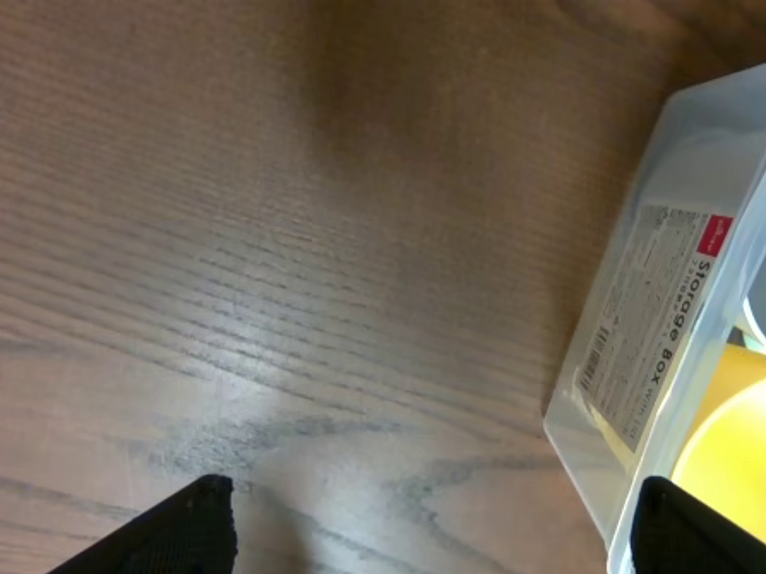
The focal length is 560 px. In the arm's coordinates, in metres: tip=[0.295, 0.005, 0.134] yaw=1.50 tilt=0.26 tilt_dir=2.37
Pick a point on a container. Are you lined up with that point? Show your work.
Container: pixel (693, 232)
Going straight down, the gripper lands at: (366, 301)
Gap right in the picture ≈ 0.101 m
Gap up in the picture ≈ 0.036 m
Picture right, in the arm's axes = (cos(yaw), sin(yaw)) = (cos(1.50), sin(1.50)) = (0.071, 0.997)
Picture up, in the arm's axes = (-sin(yaw), cos(yaw)) = (-0.997, 0.071)
Move = gap right × picture right + gap up × picture up = 0.101 × (0.071, 0.997) + 0.036 × (-0.997, 0.071) = (-0.029, 0.103) m
New position = tip + move = (0.295, 0.005) + (-0.029, 0.103) = (0.266, 0.108) m
Length of the move = √((-0.029)² + 0.103²) = 0.107 m
Lined up (within 0.02 m)? 0.107 ≥ 0.02, so no
